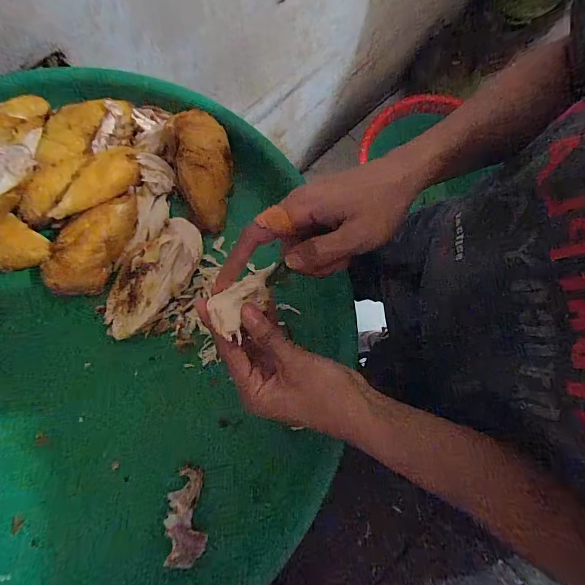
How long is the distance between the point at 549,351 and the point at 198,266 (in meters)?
0.315

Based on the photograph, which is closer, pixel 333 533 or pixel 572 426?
pixel 572 426

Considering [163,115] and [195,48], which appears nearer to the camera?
[163,115]

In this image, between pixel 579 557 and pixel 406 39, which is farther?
pixel 406 39

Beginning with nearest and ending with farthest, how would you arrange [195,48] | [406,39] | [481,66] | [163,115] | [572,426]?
1. [572,426]
2. [163,115]
3. [195,48]
4. [406,39]
5. [481,66]

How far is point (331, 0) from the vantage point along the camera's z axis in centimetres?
74.0

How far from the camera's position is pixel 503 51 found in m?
1.359

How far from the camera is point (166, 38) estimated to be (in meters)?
0.512

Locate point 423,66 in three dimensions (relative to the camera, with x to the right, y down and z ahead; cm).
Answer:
(49.6, -86.9, 129.9)

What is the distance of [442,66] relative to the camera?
1.337 m

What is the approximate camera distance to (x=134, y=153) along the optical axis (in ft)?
1.233

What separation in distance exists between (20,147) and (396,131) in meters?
1.171

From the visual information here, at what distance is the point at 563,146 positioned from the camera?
225 millimetres

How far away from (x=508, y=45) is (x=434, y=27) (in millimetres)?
421

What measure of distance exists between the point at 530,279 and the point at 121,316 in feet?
1.219

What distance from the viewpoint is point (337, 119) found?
4.057ft

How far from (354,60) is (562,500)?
112.6cm

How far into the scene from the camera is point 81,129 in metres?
0.366

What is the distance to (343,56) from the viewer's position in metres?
0.947

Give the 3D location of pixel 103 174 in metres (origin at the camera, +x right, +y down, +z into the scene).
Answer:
(-0.195, -0.122, 0.348)

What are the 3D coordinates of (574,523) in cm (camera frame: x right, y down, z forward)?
(17.6, 14.2, 24.0)

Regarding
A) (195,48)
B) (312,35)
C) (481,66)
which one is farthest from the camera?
(481,66)

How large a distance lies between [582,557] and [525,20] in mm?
1724
